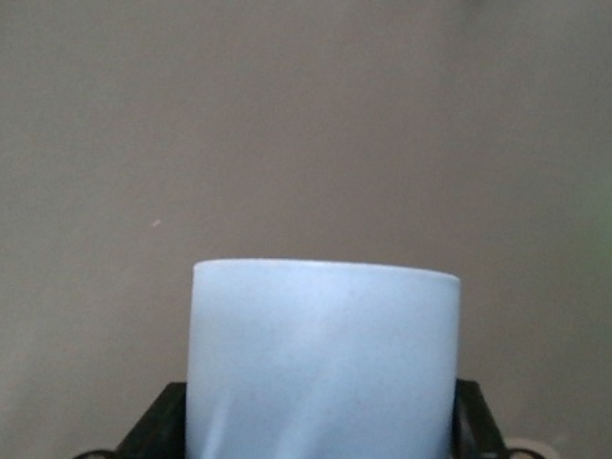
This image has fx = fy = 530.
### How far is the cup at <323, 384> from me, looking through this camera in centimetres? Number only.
10.9

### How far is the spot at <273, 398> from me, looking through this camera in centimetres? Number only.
11.2

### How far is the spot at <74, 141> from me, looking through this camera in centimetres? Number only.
55.5

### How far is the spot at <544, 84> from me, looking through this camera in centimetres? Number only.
51.5

